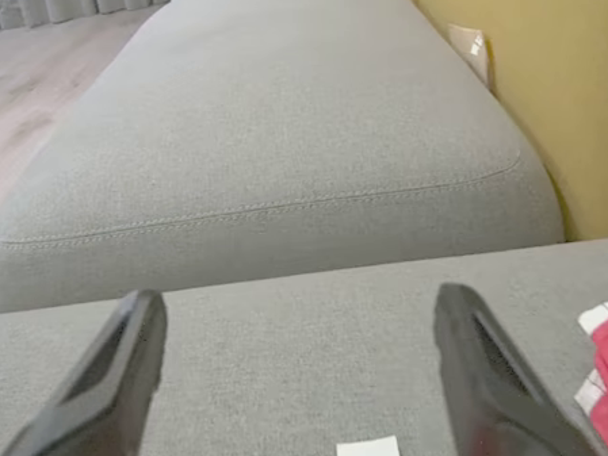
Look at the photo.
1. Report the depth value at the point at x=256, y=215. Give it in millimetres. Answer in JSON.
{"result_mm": 594}
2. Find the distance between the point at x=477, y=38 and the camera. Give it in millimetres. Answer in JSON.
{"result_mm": 891}
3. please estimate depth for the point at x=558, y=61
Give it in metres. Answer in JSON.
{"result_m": 0.628}
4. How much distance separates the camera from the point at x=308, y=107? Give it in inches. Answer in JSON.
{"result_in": 27.8}
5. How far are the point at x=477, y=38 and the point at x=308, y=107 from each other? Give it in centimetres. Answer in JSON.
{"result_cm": 31.5}
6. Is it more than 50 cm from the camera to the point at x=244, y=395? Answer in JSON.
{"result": false}
